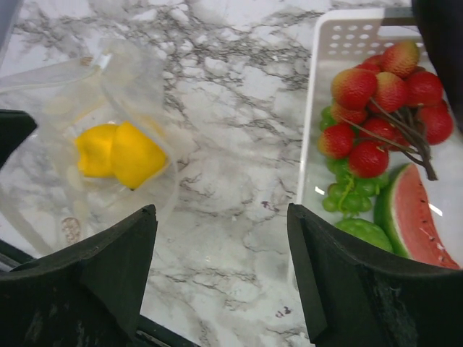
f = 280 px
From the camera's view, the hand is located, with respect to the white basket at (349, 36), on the left.
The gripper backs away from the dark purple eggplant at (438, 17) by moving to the left.
